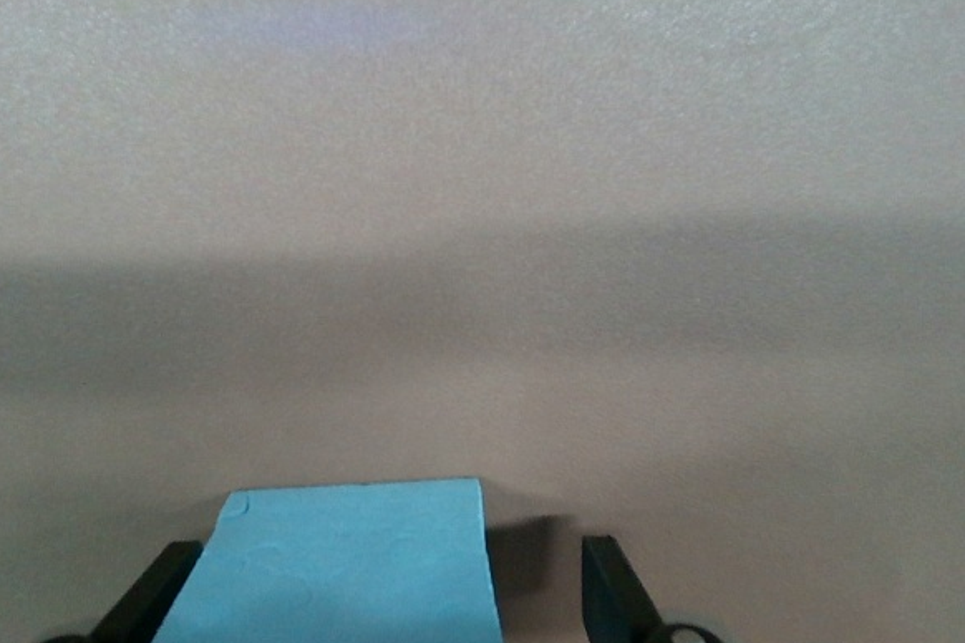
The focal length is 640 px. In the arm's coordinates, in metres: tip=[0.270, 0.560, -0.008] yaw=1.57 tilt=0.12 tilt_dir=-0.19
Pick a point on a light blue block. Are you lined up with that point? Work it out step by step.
Light blue block: at (329, 595)
Spot straight below the gripper: (396, 545)
Offset right in the picture ≈ -0.009 m
Offset up in the picture ≈ 0.018 m (measured in the arm's xy plane; from this camera angle, the point appears below the landing spot)
Picture right, in the arm's axes = (cos(yaw), sin(yaw)) = (cos(1.57), sin(1.57)) = (0.001, 1.000)
Picture up, in the arm's axes = (-sin(yaw), cos(yaw)) = (-1.000, 0.001)
Move = offset right · picture right + offset up · picture up = -0.009 · (0.001, 1.000) + 0.018 · (-1.000, 0.001) = (-0.018, -0.009) m
Target = tip + move = (0.270, 0.560) + (-0.018, -0.009) = (0.252, 0.551) m
Distance to move = √((-0.018)² + (-0.009)²) = 0.02012 m
Lined up (within 0.02 m)? 0.02012 ≥ 0.02, so no
